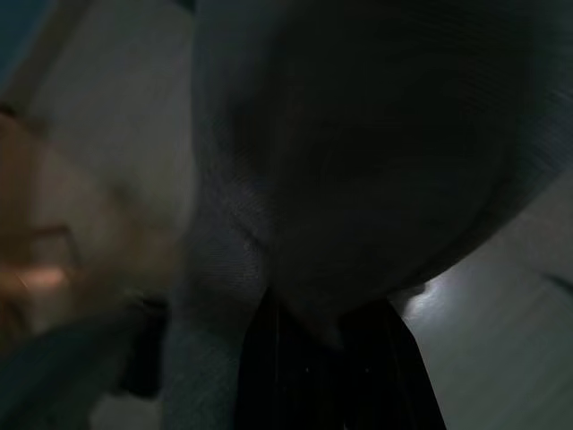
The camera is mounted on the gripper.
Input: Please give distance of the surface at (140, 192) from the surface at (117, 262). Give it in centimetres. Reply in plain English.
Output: I get 17.0cm.
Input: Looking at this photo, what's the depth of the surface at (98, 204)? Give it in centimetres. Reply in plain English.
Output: The depth is 86.0cm.
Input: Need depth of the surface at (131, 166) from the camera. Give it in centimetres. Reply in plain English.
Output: Close to 85.9cm.
